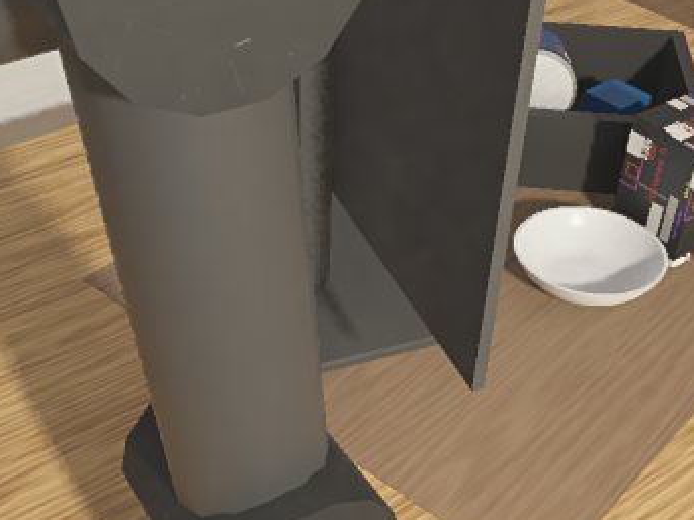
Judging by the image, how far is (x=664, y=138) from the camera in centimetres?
84.2

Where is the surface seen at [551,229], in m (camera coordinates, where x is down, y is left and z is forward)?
(-0.025, -0.174, 0.890)

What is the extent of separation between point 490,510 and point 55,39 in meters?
0.447

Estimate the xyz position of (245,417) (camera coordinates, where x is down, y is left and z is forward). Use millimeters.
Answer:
(68, 43, 439)

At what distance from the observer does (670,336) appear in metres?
0.811

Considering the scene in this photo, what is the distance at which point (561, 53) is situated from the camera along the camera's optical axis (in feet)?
3.188

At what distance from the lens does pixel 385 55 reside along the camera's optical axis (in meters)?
0.632

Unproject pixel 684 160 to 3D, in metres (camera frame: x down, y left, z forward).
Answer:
(-0.078, -0.267, 0.833)

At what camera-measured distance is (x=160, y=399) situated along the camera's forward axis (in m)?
0.448

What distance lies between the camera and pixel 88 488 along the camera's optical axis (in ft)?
2.202

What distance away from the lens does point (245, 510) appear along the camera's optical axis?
18.84 inches

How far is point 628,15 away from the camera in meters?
1.293

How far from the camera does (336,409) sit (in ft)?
2.413
